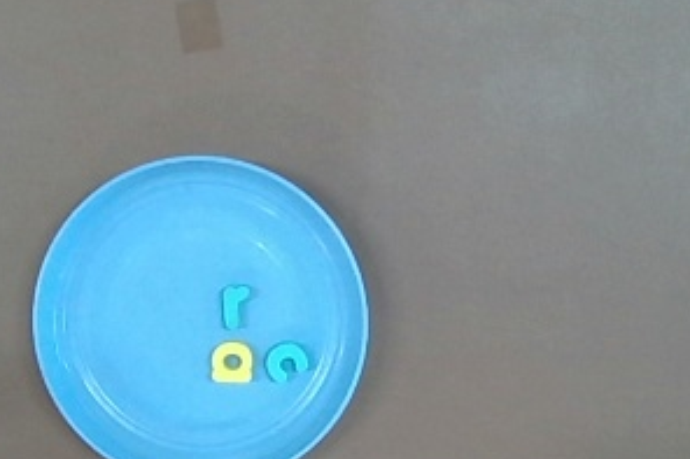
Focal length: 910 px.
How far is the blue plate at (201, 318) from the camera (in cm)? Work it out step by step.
Physical size: about 19.7 cm
Edges: (82, 203), (318, 439)
Apparent size = sqrt((318 - 82)^2 + (439 - 203)^2) = 334 px
Depth = focal length * physical size / apparent size = 910 * 19.7 / 334 = 53.7 cm
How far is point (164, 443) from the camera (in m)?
0.556
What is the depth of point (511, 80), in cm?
52.7
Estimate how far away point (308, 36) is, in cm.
52.5
